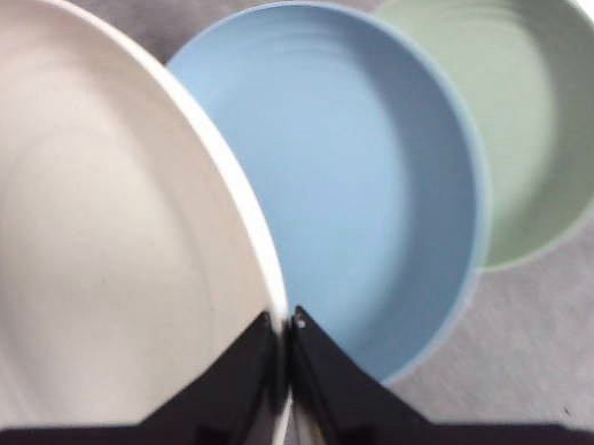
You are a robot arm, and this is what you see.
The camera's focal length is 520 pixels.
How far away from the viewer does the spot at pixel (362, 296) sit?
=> 26.7 centimetres
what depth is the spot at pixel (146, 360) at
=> 16.7 centimetres
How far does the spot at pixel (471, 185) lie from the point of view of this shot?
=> 22.0 centimetres
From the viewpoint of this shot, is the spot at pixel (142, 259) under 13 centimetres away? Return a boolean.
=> false
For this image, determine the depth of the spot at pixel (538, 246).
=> 33.6 centimetres
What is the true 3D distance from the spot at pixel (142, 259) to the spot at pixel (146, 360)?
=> 3.4 centimetres
